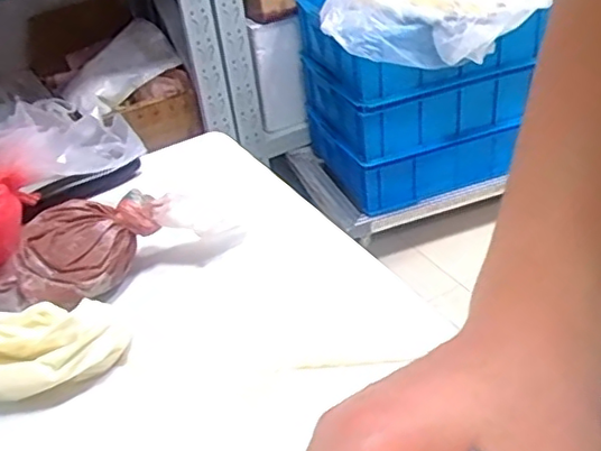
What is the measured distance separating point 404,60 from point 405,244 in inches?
21.03

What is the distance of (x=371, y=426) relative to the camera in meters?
0.194

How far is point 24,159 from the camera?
44.0 cm

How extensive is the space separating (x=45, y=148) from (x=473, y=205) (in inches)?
61.24

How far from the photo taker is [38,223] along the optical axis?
39.6 cm

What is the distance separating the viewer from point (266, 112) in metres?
1.928

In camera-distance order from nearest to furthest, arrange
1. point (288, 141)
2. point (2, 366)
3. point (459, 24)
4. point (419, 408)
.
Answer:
point (419, 408), point (2, 366), point (459, 24), point (288, 141)

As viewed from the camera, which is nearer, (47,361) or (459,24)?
(47,361)

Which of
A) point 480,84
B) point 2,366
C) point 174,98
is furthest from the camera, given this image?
point 174,98

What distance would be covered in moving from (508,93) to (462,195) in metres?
0.295

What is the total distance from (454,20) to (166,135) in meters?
0.829

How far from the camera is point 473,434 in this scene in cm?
19.1

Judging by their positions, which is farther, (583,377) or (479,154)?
(479,154)

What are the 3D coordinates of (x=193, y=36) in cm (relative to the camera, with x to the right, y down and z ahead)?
(-27.7, -48.9, 170.6)

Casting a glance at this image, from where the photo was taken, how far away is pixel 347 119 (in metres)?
1.623

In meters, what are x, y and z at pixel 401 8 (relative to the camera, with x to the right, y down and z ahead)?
(0.231, -0.494, 1.502)

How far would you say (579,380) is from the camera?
212mm

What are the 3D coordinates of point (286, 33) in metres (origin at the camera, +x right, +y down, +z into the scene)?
(-0.040, -0.547, 1.876)

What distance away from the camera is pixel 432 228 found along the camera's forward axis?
5.949 ft

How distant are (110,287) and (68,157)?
92 mm

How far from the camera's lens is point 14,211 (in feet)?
1.409

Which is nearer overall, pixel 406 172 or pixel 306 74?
pixel 406 172

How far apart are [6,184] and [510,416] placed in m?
0.369
